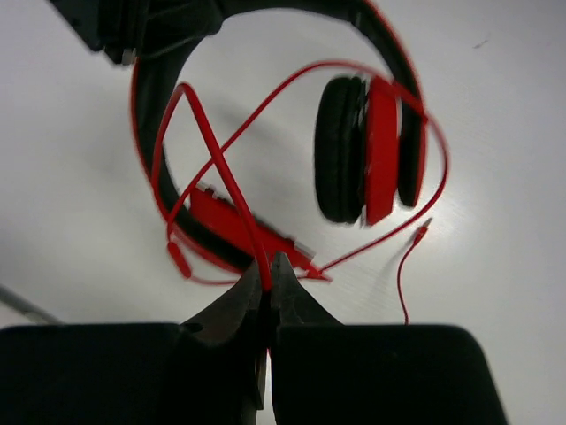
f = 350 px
[request] Of the point at (x=174, y=49) and the point at (x=25, y=385), which is a longer way from the camera? Return JSON.
[reply] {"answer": "point at (x=174, y=49)"}
[request] What's the spatial distance between the point at (x=28, y=80) and the point at (x=543, y=346) in centimeters? Return JSON.
[reply] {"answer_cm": 64.4}
[request] How far is the point at (x=470, y=200) from the point at (x=174, y=49) in centimeters? Return JSON.
[reply] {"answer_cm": 33.7}
[request] Compute the depth of the point at (x=470, y=200) in camera coordinates. (in centimeters) Return JSON.
[reply] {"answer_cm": 38.8}
